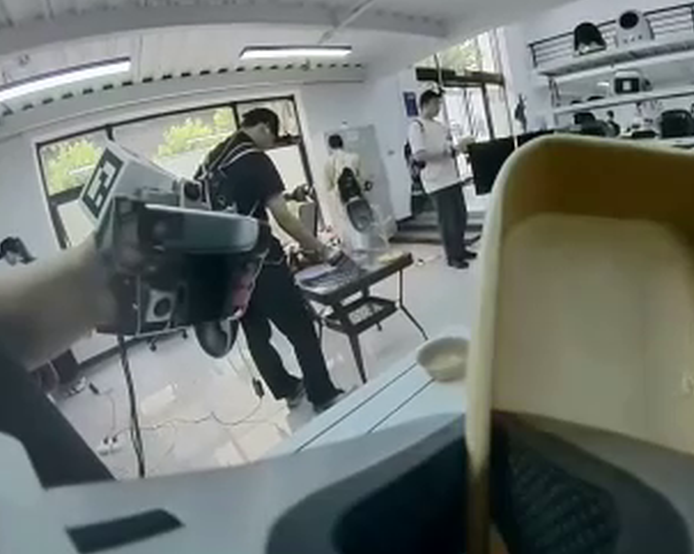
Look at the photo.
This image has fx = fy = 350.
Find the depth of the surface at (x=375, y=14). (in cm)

about 323.5 cm

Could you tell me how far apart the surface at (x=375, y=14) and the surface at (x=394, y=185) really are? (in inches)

about 110.8 in

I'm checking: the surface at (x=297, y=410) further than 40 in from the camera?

yes

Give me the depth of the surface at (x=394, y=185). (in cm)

about 567.2 cm

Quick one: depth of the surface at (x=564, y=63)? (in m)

about 2.247 m

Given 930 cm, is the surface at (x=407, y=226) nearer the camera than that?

yes

